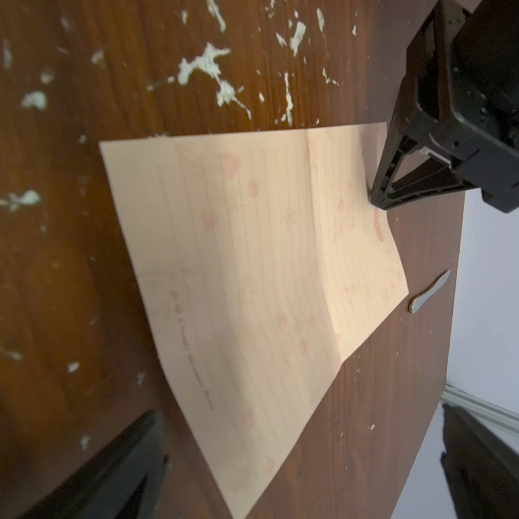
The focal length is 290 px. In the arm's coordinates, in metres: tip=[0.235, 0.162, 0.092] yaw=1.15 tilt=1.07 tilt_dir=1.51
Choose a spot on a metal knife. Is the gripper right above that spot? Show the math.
Metal knife: at (427, 293)
Going straight down, the gripper lands at: (160, 370)
Error right in the picture ~ 0.388 m
Error up in the picture ~ -0.043 m, ignoring height (the point only appears above the landing spot because of the viewpoint)
Picture right, in the arm's axes = (cos(yaw), sin(yaw)) = (cos(1.15), sin(1.15)) = (0.408, 0.913)
Picture up, in the arm's axes = (-sin(yaw), cos(yaw)) = (-0.913, 0.408)
Move = error right * picture right + error up * picture up = 0.388 * (0.408, 0.913) + (-0.043) * (-0.913, 0.408) = (0.198, 0.337) m
Target = tip + move = (0.235, 0.162) + (0.198, 0.337) = (0.433, 0.499) m
Length of the move = sqrt(0.198**2 + 0.337**2) = 0.391 m
Lined up (within 0.02 m)? 0.391 >= 0.02, so no
